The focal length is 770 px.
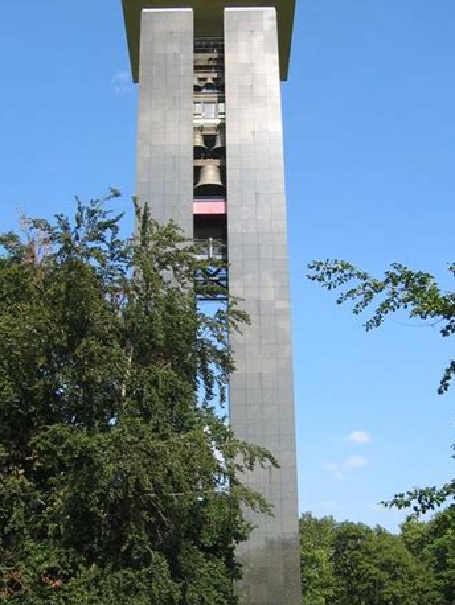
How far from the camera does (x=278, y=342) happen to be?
29.3 m

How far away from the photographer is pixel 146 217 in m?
23.0

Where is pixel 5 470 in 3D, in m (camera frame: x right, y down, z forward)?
(-6.10, 4.64, 20.77)

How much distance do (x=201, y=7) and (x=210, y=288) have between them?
61.4 ft

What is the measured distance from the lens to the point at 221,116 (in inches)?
1343

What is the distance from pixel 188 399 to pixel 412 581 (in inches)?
1169

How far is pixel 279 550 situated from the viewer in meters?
26.3

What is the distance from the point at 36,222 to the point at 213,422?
7835 millimetres

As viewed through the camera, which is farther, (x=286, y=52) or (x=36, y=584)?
(x=286, y=52)

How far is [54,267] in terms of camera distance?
21.4 m

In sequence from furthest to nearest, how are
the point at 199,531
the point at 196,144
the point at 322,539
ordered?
the point at 322,539 > the point at 196,144 > the point at 199,531

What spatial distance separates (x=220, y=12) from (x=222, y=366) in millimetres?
20528

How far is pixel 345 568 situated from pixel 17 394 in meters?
33.7

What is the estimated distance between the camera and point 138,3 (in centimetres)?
3612

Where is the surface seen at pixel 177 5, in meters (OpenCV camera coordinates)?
(-2.31, -13.72, 36.02)

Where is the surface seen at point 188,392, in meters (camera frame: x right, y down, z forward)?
(-1.09, 2.52, 21.16)

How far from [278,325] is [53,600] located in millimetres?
14007

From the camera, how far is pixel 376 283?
9.36m

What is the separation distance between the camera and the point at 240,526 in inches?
897

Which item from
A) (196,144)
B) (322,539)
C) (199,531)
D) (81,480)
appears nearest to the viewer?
(81,480)

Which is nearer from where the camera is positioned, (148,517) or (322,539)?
(148,517)

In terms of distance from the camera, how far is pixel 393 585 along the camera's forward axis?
43.9 meters
